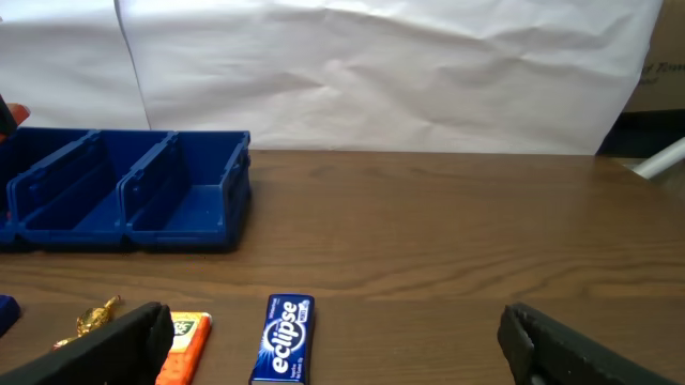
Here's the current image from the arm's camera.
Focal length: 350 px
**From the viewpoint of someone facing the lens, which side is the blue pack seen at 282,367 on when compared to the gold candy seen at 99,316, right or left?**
left

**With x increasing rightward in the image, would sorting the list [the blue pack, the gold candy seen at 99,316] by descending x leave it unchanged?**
yes

